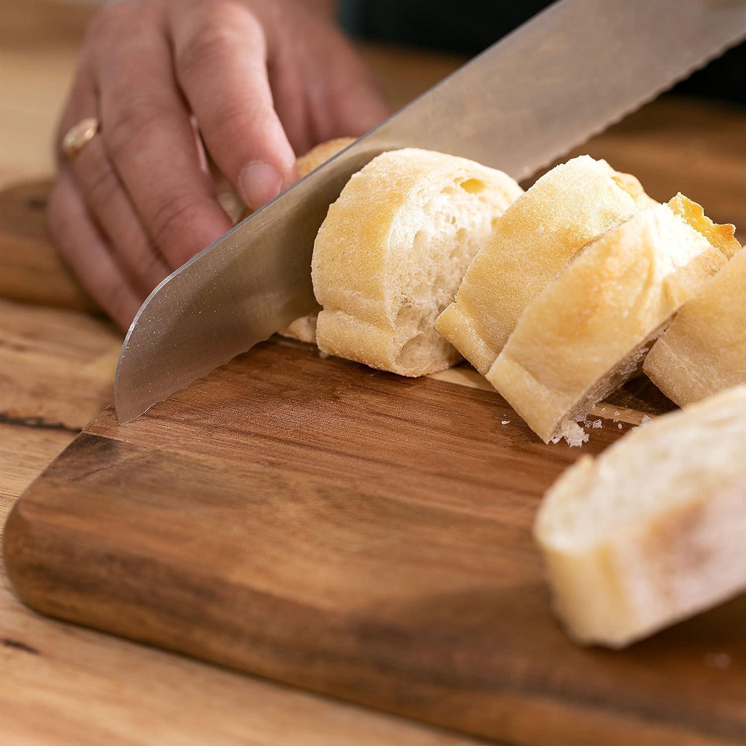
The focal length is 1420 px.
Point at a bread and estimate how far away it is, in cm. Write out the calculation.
Location: (606, 315)
Edge pixels: (516, 411), (702, 212)
Span in pixels = √((702 - 516)² + (411 - 212)²) = 272 px
Physical span ≈ 6.3 cm
Depth = focal length · physical span / span in pixels = 1420 · 6.3 / 272 = 32.9 cm
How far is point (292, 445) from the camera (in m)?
0.341
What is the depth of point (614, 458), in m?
0.296
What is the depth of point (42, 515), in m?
0.318
